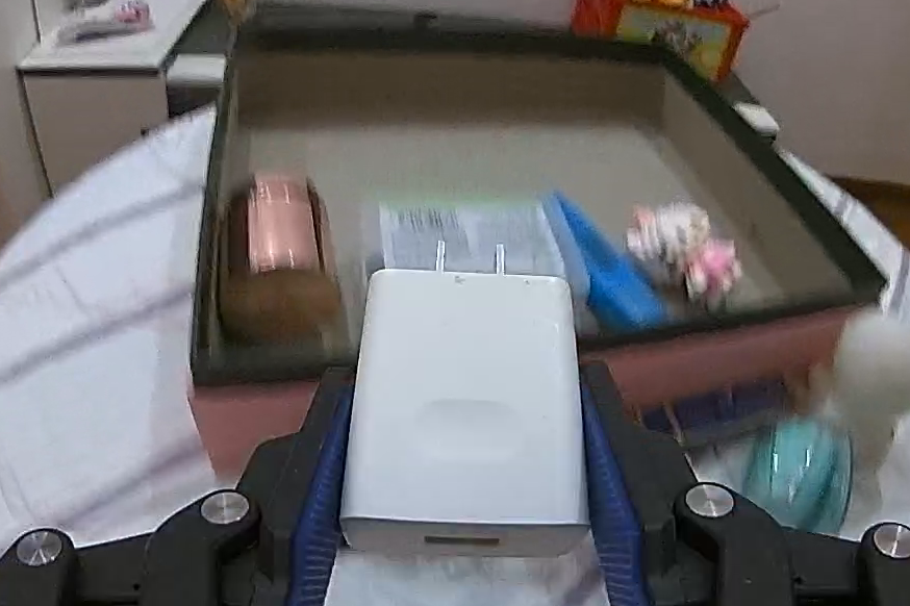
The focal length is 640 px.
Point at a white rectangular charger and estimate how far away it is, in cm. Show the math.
Pixel: (462, 407)
Edges: (352, 405), (581, 416)
Span in pixels = √((581 - 352)² + (416 - 405)²) = 229 px
True span ≈ 3.8 cm
Distance from the camera = focal length × true span / span in pixels = 640 × 3.8 / 229 = 10.6 cm
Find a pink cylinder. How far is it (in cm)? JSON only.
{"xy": [276, 242], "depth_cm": 22.7}
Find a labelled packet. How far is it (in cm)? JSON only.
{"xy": [462, 235], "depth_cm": 25.9}
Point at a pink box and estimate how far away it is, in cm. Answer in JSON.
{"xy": [743, 354], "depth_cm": 23.0}
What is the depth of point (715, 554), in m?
0.069
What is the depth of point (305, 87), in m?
0.363
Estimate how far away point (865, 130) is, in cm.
166.7
